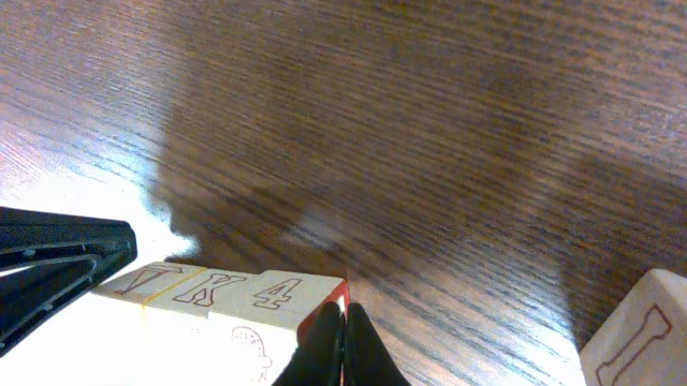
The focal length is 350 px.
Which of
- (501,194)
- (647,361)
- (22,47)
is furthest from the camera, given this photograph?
(22,47)

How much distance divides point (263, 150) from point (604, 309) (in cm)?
10.2

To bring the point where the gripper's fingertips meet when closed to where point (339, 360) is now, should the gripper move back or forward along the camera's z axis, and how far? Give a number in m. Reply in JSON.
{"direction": "back", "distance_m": 0.021}

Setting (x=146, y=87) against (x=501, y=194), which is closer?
(x=501, y=194)

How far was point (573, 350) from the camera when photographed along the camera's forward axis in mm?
86

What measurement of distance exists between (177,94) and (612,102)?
0.422 feet

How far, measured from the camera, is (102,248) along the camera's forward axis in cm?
12.4

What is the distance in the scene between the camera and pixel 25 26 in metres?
0.158

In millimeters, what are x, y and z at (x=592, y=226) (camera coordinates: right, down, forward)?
(57, 8, 78)

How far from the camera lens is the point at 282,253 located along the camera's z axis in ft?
0.393

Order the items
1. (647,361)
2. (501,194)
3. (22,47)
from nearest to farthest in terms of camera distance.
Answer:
1. (647,361)
2. (501,194)
3. (22,47)

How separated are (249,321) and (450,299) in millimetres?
55

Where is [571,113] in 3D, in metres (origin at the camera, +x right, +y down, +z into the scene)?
(0.051, -0.017, 0.076)

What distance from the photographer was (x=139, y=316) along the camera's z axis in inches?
4.38

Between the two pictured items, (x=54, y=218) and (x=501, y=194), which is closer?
(x=501, y=194)

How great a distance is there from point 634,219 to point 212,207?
0.409 feet

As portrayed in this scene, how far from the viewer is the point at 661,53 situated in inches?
2.65

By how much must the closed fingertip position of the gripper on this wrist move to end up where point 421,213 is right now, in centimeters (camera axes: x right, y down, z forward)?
(2.2, -2.9, 0.0)

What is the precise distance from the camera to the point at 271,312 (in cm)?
9.3

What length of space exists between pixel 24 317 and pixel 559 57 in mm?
169

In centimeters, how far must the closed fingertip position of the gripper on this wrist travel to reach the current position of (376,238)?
2.5

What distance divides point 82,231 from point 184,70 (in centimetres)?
6.5

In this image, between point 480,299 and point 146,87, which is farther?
point 146,87

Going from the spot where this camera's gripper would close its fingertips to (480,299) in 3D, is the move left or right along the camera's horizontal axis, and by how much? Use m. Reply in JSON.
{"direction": "right", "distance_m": 0.038}

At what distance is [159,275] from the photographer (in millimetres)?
132

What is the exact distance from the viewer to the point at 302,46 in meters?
0.100

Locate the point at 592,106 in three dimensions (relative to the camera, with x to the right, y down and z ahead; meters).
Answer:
(0.054, -0.018, 0.074)
